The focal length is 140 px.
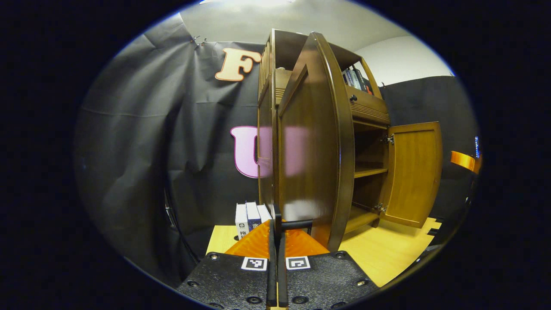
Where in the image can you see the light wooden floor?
(387,249)

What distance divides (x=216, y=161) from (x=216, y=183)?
0.405ft

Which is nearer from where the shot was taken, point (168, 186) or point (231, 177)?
point (168, 186)

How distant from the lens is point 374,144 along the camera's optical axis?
0.562 metres

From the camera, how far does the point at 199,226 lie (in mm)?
519

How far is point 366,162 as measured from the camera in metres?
0.632

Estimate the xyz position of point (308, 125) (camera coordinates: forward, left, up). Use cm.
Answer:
(14.5, -3.7, 3.9)

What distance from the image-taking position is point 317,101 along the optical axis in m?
0.115

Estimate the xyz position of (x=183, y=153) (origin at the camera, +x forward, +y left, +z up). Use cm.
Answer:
(47.6, 37.8, 1.5)

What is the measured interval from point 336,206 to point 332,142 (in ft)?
0.178

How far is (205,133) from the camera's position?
0.582 meters

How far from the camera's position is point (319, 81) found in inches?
4.12

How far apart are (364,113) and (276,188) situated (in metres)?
0.431

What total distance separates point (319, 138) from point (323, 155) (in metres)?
0.019

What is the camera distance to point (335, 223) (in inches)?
3.41

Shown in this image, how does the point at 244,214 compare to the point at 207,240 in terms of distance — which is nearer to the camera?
the point at 244,214

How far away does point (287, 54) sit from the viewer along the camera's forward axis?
58.6cm
